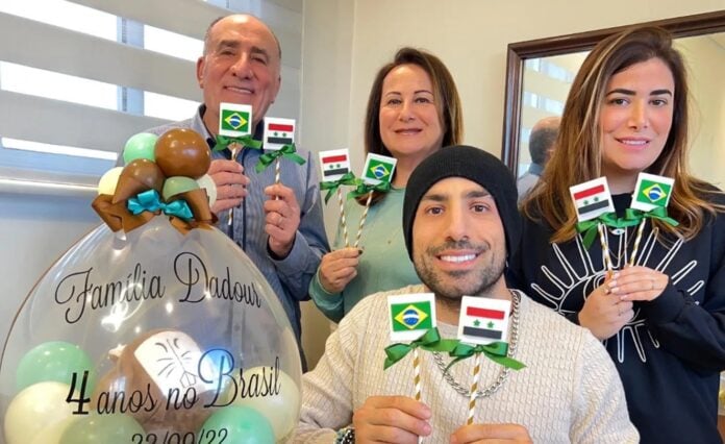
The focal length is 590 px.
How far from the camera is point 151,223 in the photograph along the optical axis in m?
0.72

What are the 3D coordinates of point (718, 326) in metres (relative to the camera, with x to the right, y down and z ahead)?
(0.66, 0.19, 1.08)

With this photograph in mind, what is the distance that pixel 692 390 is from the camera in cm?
112

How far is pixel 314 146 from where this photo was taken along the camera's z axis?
2.36 m

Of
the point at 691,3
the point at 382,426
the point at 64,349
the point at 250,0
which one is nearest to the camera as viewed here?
the point at 64,349

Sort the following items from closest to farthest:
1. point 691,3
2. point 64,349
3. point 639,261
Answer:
point 64,349 → point 639,261 → point 691,3

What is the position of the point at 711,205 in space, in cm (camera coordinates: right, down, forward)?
(70, -3, 119)

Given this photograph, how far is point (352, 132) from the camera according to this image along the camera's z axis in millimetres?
2494

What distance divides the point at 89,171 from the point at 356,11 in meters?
1.34

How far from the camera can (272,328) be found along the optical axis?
2.50ft

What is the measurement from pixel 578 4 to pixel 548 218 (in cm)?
96

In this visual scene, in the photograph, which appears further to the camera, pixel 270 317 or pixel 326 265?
pixel 326 265

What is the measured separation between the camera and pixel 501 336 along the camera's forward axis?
80cm

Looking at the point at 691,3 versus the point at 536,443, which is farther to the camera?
the point at 691,3

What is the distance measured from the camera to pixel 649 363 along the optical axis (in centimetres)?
114

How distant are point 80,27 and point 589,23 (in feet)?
4.96

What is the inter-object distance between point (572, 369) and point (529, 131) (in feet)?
3.78

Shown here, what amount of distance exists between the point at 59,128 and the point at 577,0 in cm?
159

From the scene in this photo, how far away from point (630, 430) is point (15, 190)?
1422mm

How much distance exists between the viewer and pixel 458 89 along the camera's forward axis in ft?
7.14

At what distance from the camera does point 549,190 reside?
1.32 meters

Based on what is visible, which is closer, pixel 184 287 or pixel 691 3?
pixel 184 287

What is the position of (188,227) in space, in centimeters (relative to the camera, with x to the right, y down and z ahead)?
(-22, 1, 73)
